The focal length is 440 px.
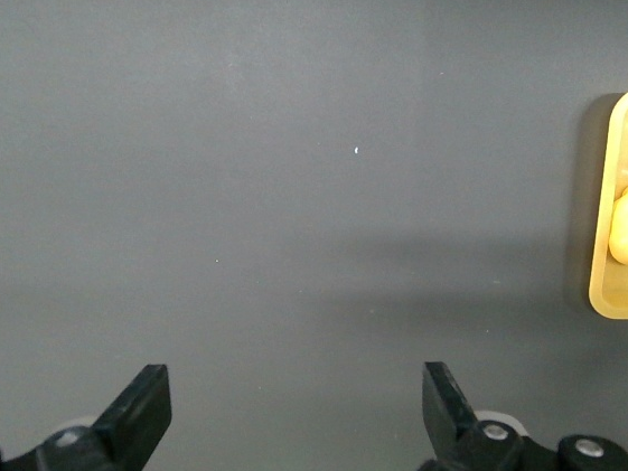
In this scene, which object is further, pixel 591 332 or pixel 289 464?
pixel 289 464

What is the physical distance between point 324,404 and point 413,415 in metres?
0.121

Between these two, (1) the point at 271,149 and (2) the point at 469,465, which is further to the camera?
(1) the point at 271,149

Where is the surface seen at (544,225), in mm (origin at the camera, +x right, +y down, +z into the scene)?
(275, -12, 507)

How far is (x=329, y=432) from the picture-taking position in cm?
59.4

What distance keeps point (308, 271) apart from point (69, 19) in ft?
1.315

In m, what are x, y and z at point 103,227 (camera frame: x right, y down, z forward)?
(-0.264, -0.010, 0.548)

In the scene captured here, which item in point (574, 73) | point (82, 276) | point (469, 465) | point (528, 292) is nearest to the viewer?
point (469, 465)

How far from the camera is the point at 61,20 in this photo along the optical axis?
1.619 ft

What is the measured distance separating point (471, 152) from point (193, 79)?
1.090 feet

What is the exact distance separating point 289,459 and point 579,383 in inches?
15.76

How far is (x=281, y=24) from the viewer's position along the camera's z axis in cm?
47.7

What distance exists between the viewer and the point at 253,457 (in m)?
0.612

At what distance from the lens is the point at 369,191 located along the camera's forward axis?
0.513 m

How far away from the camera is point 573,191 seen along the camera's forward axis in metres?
0.496

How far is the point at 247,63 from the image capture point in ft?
1.605

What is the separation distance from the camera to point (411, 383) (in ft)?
1.864

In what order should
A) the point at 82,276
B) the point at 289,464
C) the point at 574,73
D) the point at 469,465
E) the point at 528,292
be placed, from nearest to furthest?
the point at 469,465
the point at 574,73
the point at 528,292
the point at 82,276
the point at 289,464

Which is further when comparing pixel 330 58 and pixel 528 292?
pixel 528 292

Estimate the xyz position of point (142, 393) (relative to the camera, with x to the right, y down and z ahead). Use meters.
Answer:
(-0.051, 0.047, 0.132)

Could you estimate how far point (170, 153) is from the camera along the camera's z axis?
520mm

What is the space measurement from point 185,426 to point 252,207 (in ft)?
1.075

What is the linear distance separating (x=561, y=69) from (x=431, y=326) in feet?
1.093
